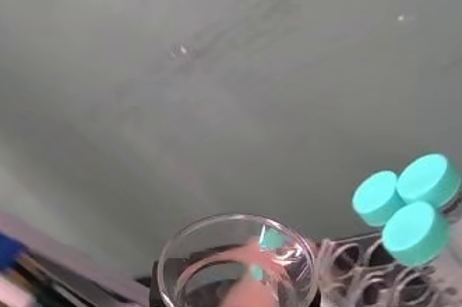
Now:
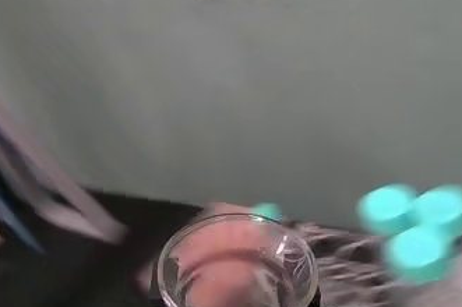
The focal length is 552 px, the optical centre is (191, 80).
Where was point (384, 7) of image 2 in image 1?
[320, 36]
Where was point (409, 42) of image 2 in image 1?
[344, 71]
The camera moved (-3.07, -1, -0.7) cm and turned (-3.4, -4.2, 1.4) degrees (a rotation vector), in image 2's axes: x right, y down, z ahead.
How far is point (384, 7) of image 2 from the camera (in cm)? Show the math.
In image 1: (320, 36)
Lens distortion: small
Without the rotation = (320, 36) rotated by (3.4, 4.2, -1.4) degrees = (363, -2)
Parallax in x = 363 - 384 = -21 px
Pixels from centre = 363 - 191 = 172 px
Depth = (focal length · move right - pixels from centre · move ahead) / parallax = (552 · (-3.07) - 172 · (-0.7)) / (-21) = (-1694.64 - (-120.4)) / (-21) = -1574.24 / (-21) = 75.0 cm
